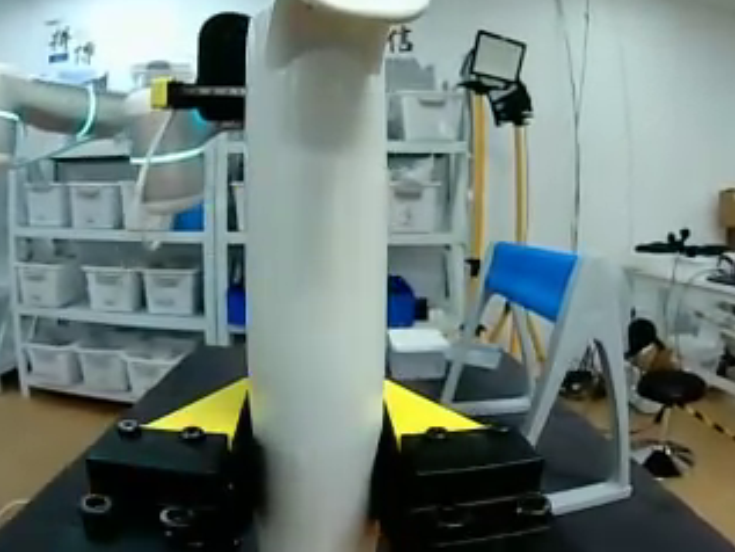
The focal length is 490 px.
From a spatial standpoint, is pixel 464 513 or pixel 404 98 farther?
pixel 404 98

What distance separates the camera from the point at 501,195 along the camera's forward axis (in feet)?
8.88

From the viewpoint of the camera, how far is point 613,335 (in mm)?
425

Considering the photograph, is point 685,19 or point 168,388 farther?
point 685,19

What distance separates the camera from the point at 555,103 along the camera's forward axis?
2.70 meters

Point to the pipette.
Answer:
(314, 295)

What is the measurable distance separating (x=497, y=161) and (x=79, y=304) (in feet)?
8.07

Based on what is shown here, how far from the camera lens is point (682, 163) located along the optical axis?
9.246 feet

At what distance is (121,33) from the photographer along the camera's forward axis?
249.7 cm

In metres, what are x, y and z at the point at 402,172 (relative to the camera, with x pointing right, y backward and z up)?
(0.155, -2.109, 0.449)

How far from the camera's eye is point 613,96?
273.4cm

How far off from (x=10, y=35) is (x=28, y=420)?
257.3cm

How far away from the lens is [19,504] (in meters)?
1.31

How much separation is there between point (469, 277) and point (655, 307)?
1.52 meters

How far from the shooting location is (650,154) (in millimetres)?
2794

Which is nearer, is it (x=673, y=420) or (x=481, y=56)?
(x=481, y=56)

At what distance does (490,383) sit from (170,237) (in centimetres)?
174.8

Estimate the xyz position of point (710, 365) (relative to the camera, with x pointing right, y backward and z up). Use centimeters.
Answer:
(209.4, -241.7, -61.6)
